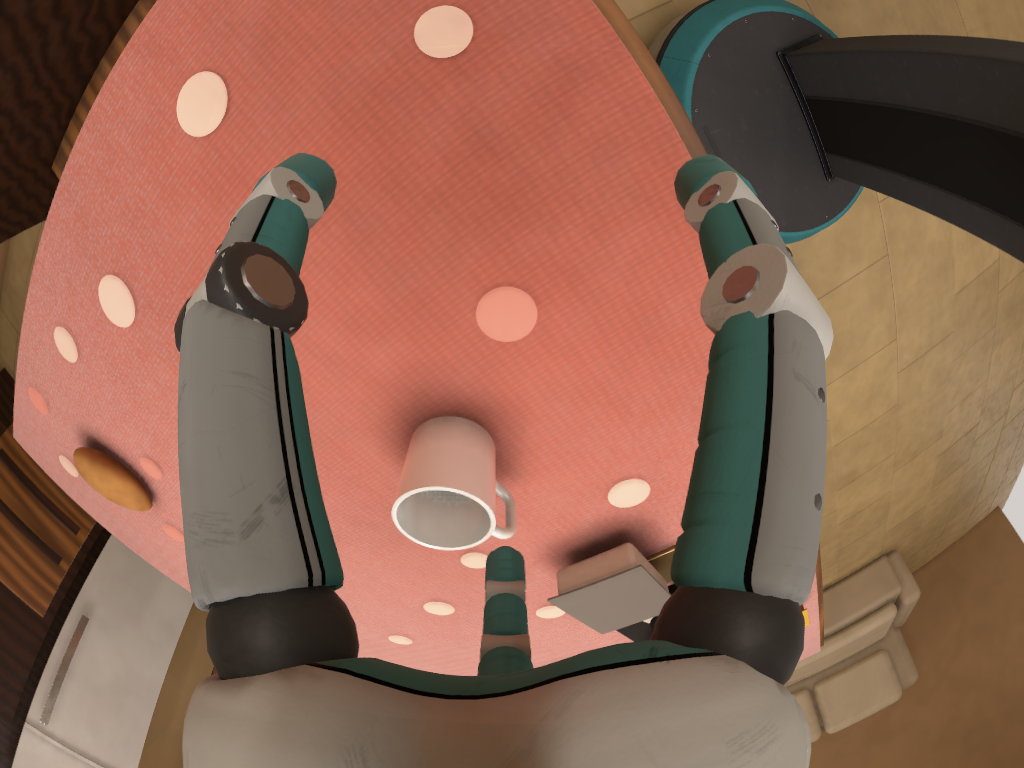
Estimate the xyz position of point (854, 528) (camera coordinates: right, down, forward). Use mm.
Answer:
(2096, 884, 1969)

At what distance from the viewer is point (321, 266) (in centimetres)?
32.2

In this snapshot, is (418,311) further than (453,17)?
Yes

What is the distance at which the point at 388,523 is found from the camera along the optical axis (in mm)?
509

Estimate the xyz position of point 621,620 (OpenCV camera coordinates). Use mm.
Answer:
(154, 333, 534)

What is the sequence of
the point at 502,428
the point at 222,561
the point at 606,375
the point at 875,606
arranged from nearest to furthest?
1. the point at 222,561
2. the point at 606,375
3. the point at 502,428
4. the point at 875,606

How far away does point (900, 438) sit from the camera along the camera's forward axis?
5.073 feet

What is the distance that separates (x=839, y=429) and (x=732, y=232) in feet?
6.500

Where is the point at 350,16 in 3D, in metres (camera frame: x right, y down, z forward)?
(-0.113, -0.258, 0.212)

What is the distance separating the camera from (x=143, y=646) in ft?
4.202

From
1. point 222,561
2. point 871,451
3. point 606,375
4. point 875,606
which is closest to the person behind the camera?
point 222,561

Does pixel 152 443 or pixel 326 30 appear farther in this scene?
pixel 152 443

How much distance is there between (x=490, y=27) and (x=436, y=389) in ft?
0.997

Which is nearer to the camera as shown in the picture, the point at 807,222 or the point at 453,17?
the point at 453,17

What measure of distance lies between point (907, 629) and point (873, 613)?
4.188 ft

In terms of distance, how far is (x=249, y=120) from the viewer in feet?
0.813

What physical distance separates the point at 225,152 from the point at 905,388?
89.83 inches

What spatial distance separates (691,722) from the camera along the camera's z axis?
0.080 feet

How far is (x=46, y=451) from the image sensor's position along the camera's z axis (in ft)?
1.532

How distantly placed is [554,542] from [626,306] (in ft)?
1.077

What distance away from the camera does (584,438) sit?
1.407ft

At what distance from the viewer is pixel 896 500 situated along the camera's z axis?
6.092ft

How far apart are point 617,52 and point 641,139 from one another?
0.068 meters
